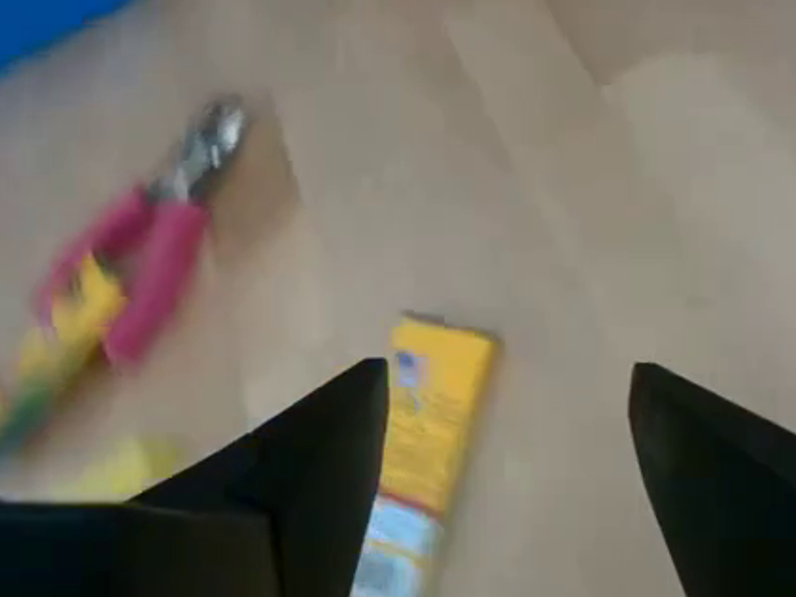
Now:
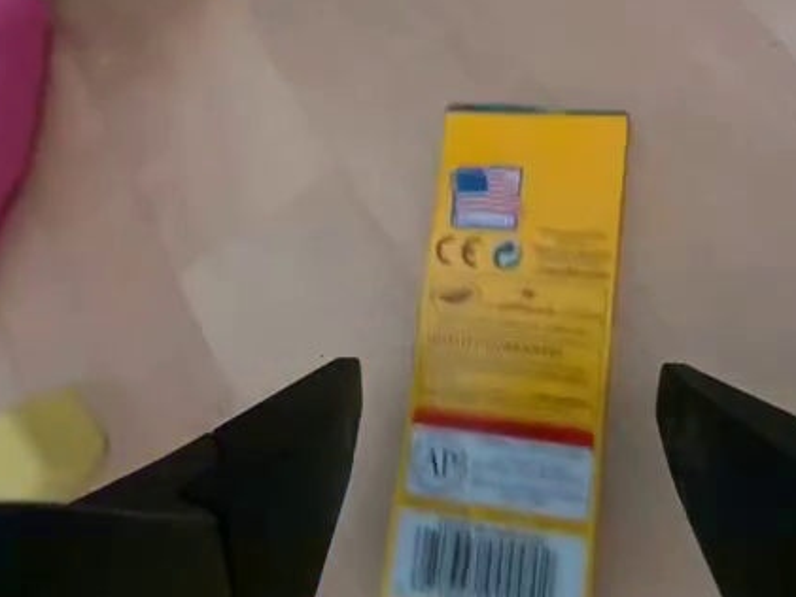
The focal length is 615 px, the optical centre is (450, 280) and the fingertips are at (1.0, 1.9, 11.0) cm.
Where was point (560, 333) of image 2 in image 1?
[434, 453]
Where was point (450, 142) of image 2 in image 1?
[397, 336]
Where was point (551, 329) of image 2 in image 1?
[430, 450]
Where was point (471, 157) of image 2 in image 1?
[406, 347]
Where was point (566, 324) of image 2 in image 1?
[437, 448]
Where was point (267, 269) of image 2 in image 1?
[291, 386]
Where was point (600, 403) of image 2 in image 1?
[448, 495]
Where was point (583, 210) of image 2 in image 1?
[457, 387]
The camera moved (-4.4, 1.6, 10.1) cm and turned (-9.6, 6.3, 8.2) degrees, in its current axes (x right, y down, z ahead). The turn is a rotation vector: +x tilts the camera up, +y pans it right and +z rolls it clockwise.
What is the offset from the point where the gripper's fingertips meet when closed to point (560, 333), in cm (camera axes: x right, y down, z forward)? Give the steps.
Same point in image 1: (434, 453)
Lens distortion: small
With the camera's turn undone = (434, 453) rotated by (9.6, -6.3, -8.2) degrees = (385, 352)
Shift in x = 385 - 560 = -175 px
Pixels from centre = 385 - 450 = -65 px
Depth = (focal length * move right - pixels from centre * move ahead) / shift = (615 * (-4.4) - (-65) * 10.1) / (-175) = (-2706 - (-656.5)) / (-175) = -2049.5 / (-175) = 11.7 cm
Right of the camera = (x - centre x) * depth / focal length = (560 - 450) * 11.7 / 615 = 2.1 cm
Down from the camera = (y - centre y) * depth / focal length = (333 - 280) * 11.7 / 615 = 1.0 cm
Offset = (right, down, depth) - fingertips = (2.1, 1.0, 11.7) - (1.0, 1.9, 11.0) = (1.1, -0.9, 0.7) cm
Is that point where the fingertips would close? maybe
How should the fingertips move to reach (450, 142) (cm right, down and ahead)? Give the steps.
Same point in image 1: (397, 336)
Lens distortion: small
With the camera's turn undone = (397, 336) rotated by (9.6, -6.3, -8.2) degrees = (329, 245)
Shift in x = 329 - 450 = -121 px
Pixels from centre = 329 - 450 = -121 px
Depth = (focal length * move right - pixels from centre * move ahead) / shift = (615 * (-4.4) - (-121) * 10.1) / (-121) = (-2706 - (-1222.1)) / (-121) = -1483.9 / (-121) = 12.3 cm
Right of the camera = (x - centre x) * depth / focal length = (450 - 450) * 12.3 / 615 = 0.0 cm
Down from the camera = (y - centre y) * depth / focal length = (142 - 280) * 12.3 / 615 = -2.8 cm
Offset = (right, down, depth) - fingertips = (0.0, -2.8, 12.3) - (1.0, 1.9, 11.0) = (-1.0, -4.7, 1.3) cm
Is that point where the fingertips would close? no
